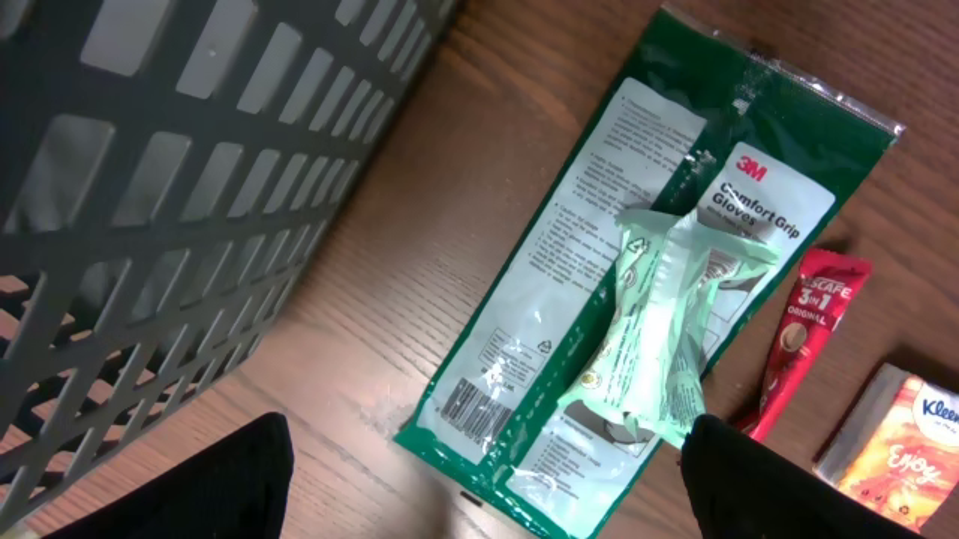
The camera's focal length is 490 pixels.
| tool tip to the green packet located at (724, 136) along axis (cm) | 19 |
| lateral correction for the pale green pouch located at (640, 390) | right |
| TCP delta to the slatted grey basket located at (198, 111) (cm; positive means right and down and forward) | -7, -6, 5 |
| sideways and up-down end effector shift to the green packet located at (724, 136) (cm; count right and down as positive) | 13, -2 |
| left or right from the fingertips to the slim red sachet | right |
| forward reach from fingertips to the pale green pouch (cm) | 12 |
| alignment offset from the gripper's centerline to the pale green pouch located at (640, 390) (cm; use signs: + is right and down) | 8, 9 |
